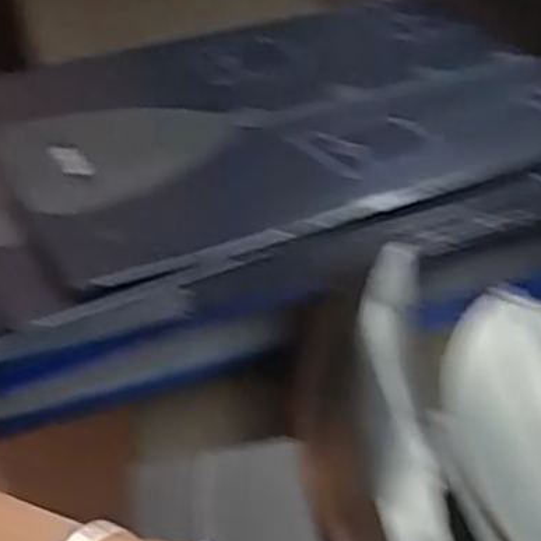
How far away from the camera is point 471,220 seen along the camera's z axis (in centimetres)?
44.0

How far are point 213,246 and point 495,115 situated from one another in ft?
0.808

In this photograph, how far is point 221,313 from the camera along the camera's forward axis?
16.29 inches

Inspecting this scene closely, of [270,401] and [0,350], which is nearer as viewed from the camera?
[0,350]

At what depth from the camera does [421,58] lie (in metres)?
0.645

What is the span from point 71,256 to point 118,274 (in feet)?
0.127

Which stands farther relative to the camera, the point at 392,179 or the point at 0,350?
the point at 392,179

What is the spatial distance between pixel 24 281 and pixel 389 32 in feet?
1.304

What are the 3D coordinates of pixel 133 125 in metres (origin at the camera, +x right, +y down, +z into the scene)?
(-0.087, -0.092, 0.536)

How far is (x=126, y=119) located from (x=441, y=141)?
199 mm

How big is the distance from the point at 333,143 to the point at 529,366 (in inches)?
7.41

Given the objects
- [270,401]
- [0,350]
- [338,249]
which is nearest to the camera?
[0,350]

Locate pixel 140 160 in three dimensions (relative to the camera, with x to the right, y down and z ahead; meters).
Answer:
(-0.077, -0.065, 0.500)

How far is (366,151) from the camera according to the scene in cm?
48.3

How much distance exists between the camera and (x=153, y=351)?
0.413m

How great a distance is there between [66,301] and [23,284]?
29mm

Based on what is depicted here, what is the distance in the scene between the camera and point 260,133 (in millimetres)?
516

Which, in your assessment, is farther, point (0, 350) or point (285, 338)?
point (285, 338)

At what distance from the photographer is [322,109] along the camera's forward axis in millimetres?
538

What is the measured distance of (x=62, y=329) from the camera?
0.374m

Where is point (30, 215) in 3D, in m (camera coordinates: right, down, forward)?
(-0.128, -0.029, 0.450)

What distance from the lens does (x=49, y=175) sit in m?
0.479

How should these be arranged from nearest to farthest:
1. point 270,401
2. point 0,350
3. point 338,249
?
1. point 0,350
2. point 338,249
3. point 270,401
